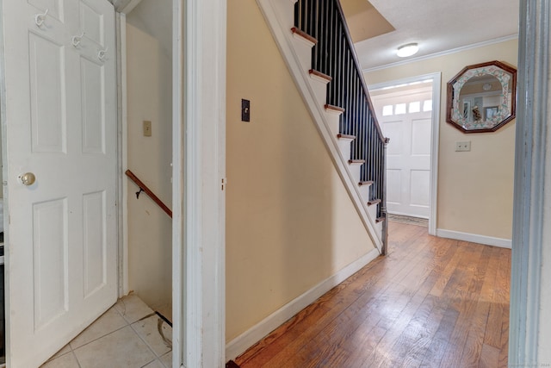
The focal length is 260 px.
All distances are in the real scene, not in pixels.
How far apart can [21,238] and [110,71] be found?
3.38 ft

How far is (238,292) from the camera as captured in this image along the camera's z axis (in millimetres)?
1241

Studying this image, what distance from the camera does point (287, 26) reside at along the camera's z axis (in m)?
1.41

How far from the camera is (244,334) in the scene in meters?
1.27

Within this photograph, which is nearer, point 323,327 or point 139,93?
point 323,327

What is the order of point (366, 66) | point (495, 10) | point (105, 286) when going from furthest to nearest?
point (366, 66) → point (495, 10) → point (105, 286)

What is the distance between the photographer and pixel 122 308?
1.64 meters

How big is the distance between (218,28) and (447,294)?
2134 mm

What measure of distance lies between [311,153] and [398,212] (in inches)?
141

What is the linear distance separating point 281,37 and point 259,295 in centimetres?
133

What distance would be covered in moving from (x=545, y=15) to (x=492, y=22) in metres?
2.83

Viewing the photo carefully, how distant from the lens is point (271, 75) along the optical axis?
1338 mm

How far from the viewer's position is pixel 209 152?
100 cm

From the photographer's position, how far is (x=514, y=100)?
107 inches

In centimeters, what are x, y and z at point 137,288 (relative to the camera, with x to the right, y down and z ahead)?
(-96, 72, 182)

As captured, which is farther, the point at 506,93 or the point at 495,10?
the point at 506,93

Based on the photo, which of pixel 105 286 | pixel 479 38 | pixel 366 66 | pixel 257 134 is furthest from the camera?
pixel 366 66

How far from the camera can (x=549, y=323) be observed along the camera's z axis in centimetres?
45

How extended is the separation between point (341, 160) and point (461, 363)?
128cm

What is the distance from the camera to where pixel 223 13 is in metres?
1.02

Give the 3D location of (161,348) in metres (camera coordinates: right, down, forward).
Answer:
(-0.57, 0.82, 1.32)

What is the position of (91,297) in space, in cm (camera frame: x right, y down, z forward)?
(-104, 64, 149)

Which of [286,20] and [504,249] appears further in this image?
[504,249]
